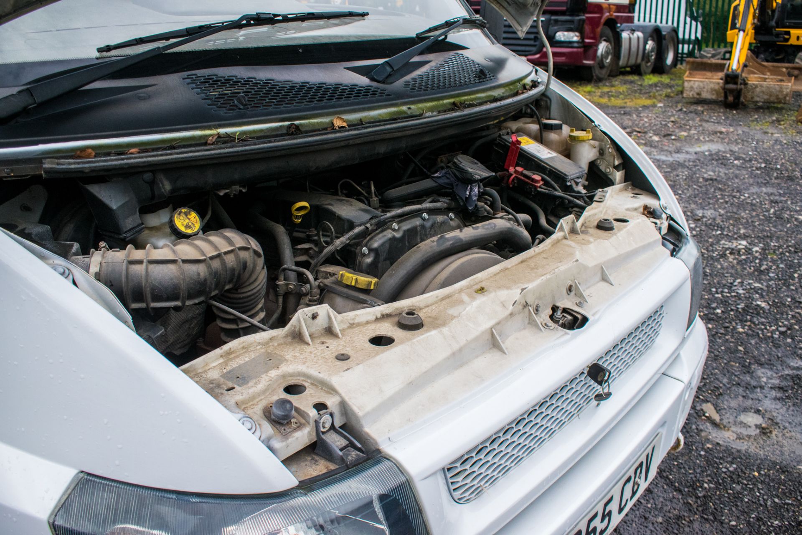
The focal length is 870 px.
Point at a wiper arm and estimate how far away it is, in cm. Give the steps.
Location: (241, 23)
Endpoints: (97, 49), (364, 11)
Span in the image = √((364 - 97)² + (49 - 11)²) = 270 px
Real span ≈ 50.8 cm
Depth = focal length × real span / span in the image = 870 × 50.8 / 270 = 163.7 cm
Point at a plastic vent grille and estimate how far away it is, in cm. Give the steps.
Location: (542, 419)
Endpoints: (451, 494), (662, 319)
Span in the image = √((662 - 451)² + (494 - 319)²) = 274 px
Real span ≈ 44.5 cm
Depth = focal length × real span / span in the image = 870 × 44.5 / 274 = 141.3 cm
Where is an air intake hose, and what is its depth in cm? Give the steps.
Location: (190, 277)
Endpoints: (79, 262), (265, 283)
Span in the image = √((265 - 79)² + (283 - 262)²) = 187 px
Real span ≈ 30.5 cm
Depth = focal length × real span / span in the image = 870 × 30.5 / 187 = 141.9 cm
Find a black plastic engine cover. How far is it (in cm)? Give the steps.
Location: (402, 240)
Endpoints: (354, 267), (455, 212)
Span in the image = √((455 - 354)² + (267 - 212)²) = 115 px
Real span ≈ 22.3 cm
Depth = focal length × real span / span in the image = 870 × 22.3 / 115 = 168.7 cm
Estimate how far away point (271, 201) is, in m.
1.835
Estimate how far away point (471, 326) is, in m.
1.432
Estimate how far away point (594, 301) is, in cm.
159.6
